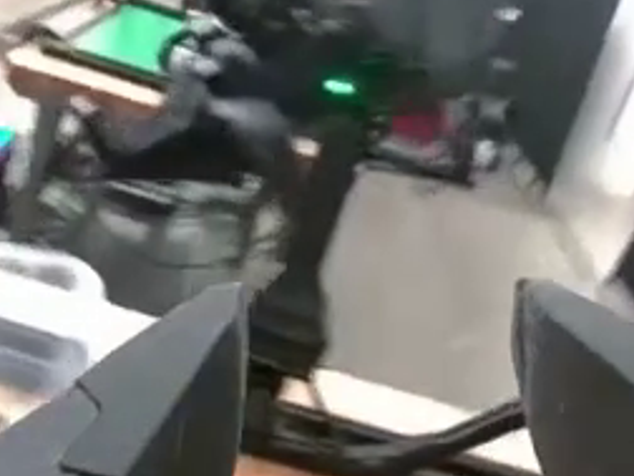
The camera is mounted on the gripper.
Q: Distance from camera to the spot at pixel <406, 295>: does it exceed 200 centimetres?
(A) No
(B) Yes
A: (B) Yes
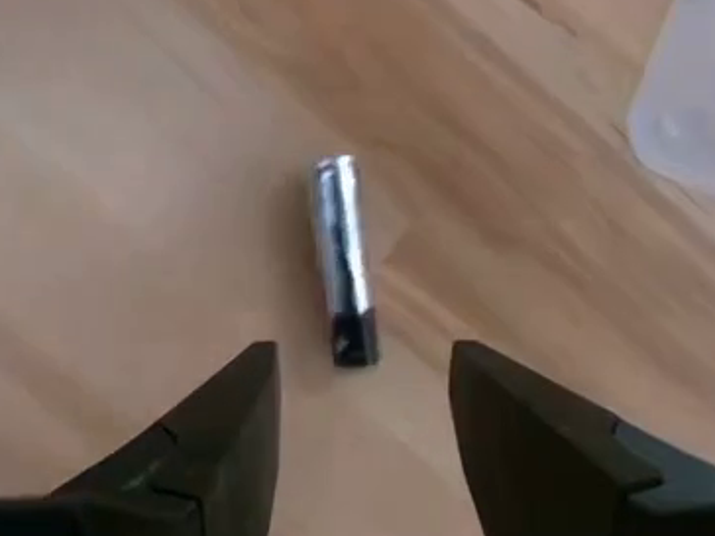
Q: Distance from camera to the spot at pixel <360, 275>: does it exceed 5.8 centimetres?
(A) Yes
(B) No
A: (A) Yes
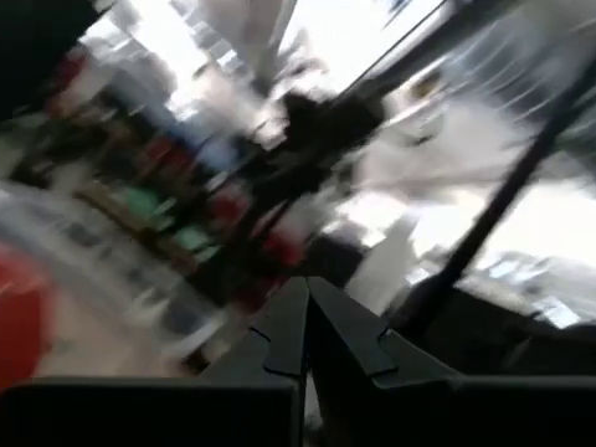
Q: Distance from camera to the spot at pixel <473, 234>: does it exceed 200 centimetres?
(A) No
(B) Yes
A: (A) No
